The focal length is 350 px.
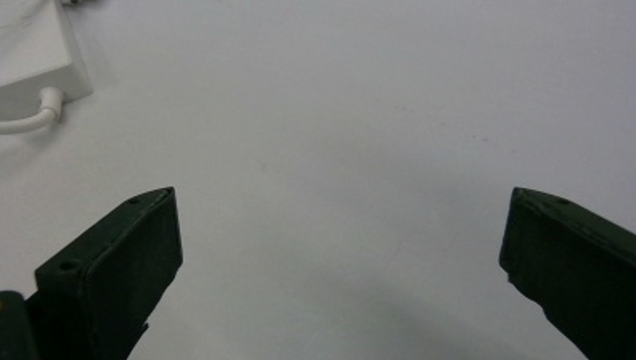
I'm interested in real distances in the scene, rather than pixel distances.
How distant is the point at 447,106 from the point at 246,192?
12.3 cm

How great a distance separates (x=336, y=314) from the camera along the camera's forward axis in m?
0.130

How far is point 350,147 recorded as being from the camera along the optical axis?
0.599ft

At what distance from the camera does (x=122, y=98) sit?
0.709 feet

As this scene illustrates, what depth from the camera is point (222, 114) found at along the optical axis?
203 mm

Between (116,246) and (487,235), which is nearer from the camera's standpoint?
(116,246)

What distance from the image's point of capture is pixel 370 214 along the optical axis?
156 mm

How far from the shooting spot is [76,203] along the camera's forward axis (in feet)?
0.544

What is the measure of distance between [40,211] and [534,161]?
241 mm

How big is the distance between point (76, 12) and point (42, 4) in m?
0.046

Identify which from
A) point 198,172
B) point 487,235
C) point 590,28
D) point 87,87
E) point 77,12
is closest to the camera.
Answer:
point 487,235

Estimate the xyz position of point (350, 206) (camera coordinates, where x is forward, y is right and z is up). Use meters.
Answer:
(0.160, 0.015, -0.012)

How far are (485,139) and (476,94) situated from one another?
0.038 metres

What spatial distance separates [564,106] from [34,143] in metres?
0.300

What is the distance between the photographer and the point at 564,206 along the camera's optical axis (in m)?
0.080

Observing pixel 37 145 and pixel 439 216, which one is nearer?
pixel 439 216

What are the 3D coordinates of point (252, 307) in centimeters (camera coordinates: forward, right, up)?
(13.2, -2.5, -4.8)

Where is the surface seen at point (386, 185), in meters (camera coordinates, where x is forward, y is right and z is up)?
(0.166, 0.032, -0.003)

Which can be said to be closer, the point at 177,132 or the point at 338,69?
the point at 177,132

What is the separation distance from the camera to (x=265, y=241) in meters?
0.150

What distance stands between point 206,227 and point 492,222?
125 millimetres

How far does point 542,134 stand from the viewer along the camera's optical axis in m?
0.184

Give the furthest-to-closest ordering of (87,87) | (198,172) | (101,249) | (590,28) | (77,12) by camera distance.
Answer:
(77,12) > (590,28) > (87,87) > (198,172) > (101,249)
